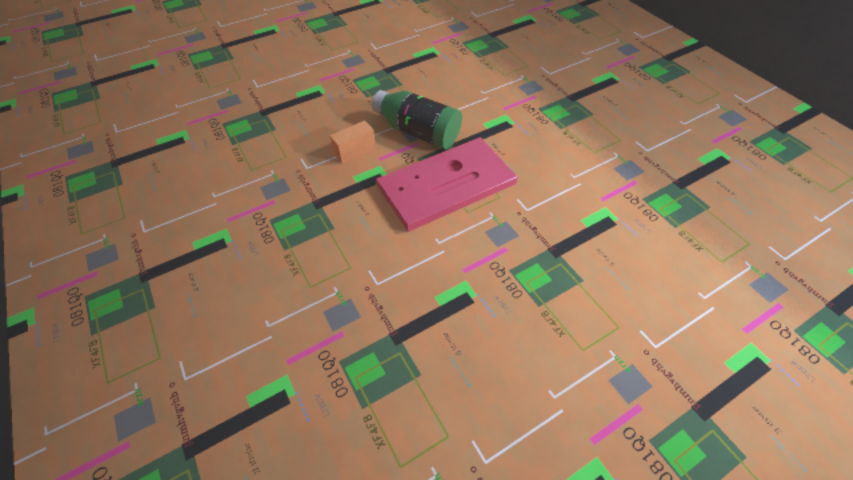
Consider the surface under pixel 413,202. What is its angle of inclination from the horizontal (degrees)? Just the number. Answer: 0
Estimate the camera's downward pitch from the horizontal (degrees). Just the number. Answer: 54
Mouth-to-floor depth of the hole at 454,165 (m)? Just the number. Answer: 0.009
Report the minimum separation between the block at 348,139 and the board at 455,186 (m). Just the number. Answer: 0.059
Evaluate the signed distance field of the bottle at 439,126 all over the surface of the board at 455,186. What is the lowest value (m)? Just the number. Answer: 0.006
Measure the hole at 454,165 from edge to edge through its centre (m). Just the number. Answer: 0.020
